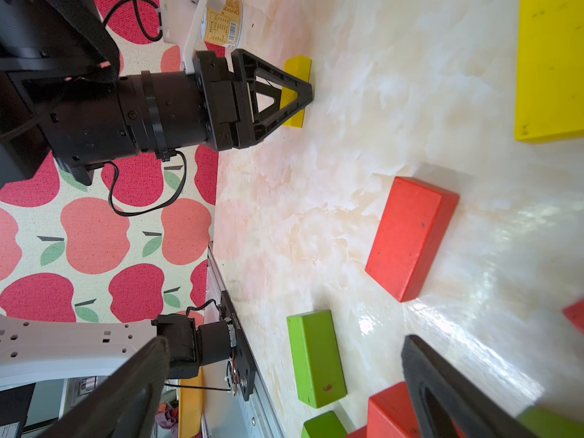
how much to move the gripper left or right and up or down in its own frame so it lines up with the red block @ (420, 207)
right 6.9 cm, up 3.4 cm
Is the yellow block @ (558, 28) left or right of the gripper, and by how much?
right 9.3 cm
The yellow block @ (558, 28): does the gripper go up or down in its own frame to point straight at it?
up
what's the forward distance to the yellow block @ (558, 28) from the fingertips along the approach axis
3.8 cm
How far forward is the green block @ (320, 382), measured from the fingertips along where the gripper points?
5.1 cm
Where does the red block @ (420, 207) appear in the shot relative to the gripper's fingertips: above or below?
above
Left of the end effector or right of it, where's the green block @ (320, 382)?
right
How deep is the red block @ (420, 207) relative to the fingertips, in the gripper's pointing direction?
5.0 cm
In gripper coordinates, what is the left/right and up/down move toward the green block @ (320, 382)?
right 2.9 cm, down 10.5 cm
